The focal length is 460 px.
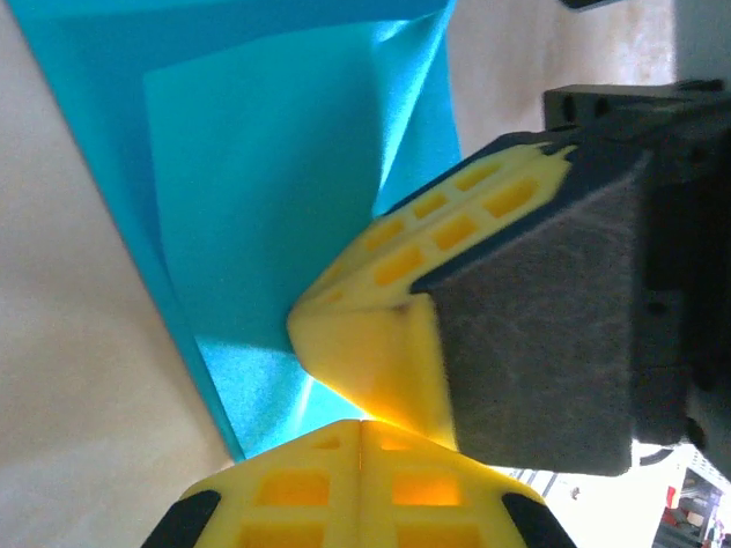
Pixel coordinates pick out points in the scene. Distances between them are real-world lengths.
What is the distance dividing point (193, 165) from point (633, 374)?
0.083 meters

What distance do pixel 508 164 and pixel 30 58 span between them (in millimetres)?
81

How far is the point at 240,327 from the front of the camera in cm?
9.2

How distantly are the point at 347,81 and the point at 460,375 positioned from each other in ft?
0.222

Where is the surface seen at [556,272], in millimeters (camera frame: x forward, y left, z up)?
(69, -29, 0)

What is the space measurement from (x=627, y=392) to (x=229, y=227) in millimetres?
77

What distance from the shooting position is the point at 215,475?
0.222ft

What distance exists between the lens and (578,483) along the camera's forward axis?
1.003ft

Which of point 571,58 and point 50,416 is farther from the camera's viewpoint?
point 571,58

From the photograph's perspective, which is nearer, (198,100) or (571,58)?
(198,100)

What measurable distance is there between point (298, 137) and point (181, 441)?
65 mm

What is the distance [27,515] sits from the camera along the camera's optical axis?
69 mm

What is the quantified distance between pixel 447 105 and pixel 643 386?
8.7cm

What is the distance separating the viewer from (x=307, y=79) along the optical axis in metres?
0.093

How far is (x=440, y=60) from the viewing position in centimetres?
12.4

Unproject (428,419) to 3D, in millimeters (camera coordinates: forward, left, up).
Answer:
(80, -11, -26)

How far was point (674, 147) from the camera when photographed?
68 mm

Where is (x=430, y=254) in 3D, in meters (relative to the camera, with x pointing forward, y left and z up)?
(0.080, -0.011, 0.003)

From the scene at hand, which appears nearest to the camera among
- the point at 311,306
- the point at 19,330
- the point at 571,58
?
the point at 19,330

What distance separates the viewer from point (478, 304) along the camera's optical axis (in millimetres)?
71

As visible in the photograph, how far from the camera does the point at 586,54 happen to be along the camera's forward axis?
198 mm

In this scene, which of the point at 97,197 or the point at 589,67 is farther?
the point at 589,67

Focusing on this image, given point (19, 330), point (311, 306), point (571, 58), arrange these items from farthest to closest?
point (571, 58) > point (311, 306) > point (19, 330)
